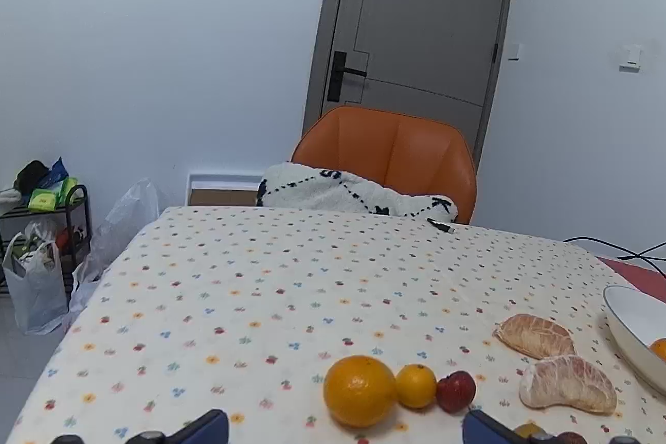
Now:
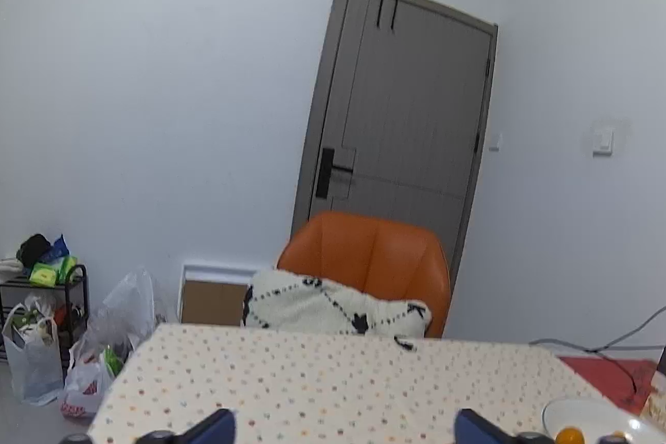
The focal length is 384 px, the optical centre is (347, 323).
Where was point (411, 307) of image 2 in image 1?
[436, 201]
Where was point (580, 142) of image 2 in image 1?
[606, 56]
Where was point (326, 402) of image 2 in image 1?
[364, 272]
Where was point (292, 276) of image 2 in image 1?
[309, 168]
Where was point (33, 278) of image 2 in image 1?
[31, 205]
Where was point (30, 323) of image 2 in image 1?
[30, 250]
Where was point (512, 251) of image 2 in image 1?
[533, 160]
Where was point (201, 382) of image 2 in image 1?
[217, 254]
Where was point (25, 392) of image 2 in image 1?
[29, 323]
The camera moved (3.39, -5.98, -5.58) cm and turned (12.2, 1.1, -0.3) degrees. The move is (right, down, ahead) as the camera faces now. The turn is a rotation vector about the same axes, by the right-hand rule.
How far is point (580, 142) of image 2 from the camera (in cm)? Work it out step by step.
Same point in image 1: (606, 56)
Lens distortion: too large to triangulate
Depth by eye: about 111.0 cm
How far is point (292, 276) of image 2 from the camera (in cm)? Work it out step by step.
Same point in image 1: (309, 168)
Lens distortion: too large to triangulate
Depth by eye: about 98.0 cm
